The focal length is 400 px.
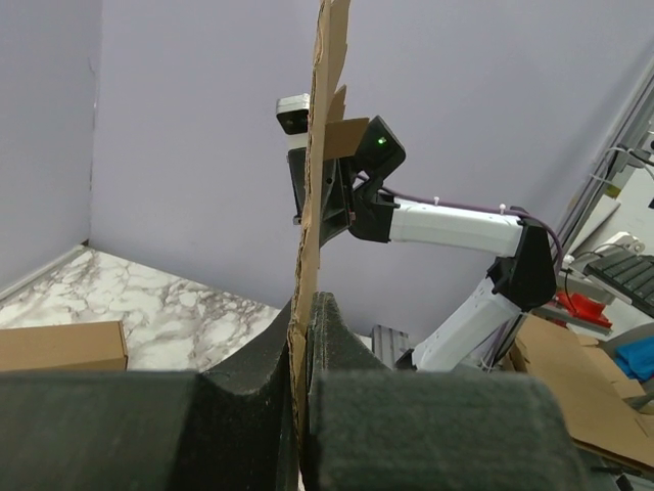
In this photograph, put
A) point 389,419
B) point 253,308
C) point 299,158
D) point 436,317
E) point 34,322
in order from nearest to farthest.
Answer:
point 389,419 → point 299,158 → point 34,322 → point 253,308 → point 436,317

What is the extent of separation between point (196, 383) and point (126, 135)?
98.6 cm

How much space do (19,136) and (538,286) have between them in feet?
2.862

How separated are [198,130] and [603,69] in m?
0.798

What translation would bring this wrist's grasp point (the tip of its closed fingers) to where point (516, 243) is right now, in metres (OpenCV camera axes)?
(0.269, -0.028, 0.414)

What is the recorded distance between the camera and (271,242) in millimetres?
949

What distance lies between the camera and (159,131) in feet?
2.839

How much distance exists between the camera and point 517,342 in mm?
1077

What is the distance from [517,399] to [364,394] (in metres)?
0.012

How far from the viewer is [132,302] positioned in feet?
2.710

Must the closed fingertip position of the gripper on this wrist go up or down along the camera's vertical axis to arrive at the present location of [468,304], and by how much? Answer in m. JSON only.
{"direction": "down", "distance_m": 0.066}

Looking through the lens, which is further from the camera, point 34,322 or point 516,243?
point 34,322

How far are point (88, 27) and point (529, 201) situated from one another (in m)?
0.945

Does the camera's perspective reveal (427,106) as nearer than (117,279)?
Yes

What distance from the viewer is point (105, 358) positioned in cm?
62.0

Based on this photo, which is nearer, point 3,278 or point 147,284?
point 3,278

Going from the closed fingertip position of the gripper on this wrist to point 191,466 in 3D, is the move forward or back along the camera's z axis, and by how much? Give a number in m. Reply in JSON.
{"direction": "back", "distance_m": 0.117}

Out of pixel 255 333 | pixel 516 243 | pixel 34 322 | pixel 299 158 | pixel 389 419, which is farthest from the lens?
pixel 255 333

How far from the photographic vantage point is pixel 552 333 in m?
1.218

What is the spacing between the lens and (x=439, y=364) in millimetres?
660

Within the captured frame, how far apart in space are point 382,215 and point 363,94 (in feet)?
1.134

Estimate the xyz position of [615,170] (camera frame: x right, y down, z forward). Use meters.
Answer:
(0.549, -0.155, 0.764)

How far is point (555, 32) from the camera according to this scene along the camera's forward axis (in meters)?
0.709

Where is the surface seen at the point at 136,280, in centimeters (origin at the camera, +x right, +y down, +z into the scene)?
(-43.5, 6.7, 89.2)

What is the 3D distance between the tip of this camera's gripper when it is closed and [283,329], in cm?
4.4

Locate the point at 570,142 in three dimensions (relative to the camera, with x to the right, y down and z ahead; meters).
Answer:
(0.476, -0.214, 0.787)

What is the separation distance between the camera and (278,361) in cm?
8.4
